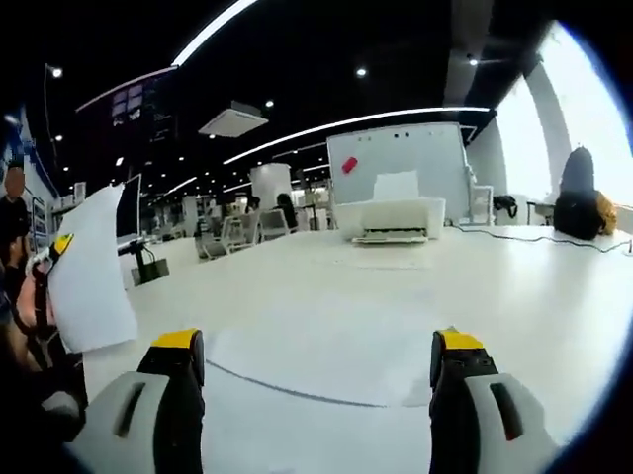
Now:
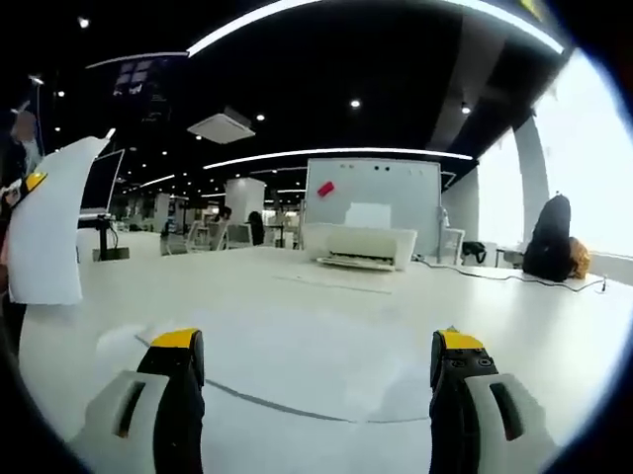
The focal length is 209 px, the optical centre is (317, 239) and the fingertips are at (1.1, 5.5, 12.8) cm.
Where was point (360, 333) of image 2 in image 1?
[395, 317]
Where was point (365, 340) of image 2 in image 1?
[399, 324]
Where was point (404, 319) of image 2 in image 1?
[437, 296]
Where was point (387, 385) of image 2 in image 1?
[417, 369]
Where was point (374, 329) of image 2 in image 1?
[408, 311]
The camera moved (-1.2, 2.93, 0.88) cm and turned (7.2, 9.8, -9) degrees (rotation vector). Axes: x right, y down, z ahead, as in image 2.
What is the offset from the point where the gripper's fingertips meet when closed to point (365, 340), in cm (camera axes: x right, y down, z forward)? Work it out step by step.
In image 1: (399, 324)
Lens distortion: too large to triangulate
Depth by eye ≈ 22.1 cm
Right of the camera ≈ 5.7 cm
Down from the camera ≈ 11.9 cm
Offset = (right, down, depth) − fingertips = (5.7, 11.9, 22.1) − (1.1, 5.5, 12.8) = (4.6, 6.4, 9.3) cm
Would the fingertips close on that exact spot? no
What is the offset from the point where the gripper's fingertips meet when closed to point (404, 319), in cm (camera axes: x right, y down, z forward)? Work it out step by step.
In image 1: (437, 296)
Lens distortion: too large to triangulate
Depth by eye ≈ 28.0 cm
Right of the camera ≈ 13.2 cm
Down from the camera ≈ 12.1 cm
Offset = (right, down, depth) − fingertips = (13.2, 12.1, 28.0) − (1.1, 5.5, 12.8) = (12.1, 6.6, 15.2) cm
Would the fingertips close on that exact spot? no
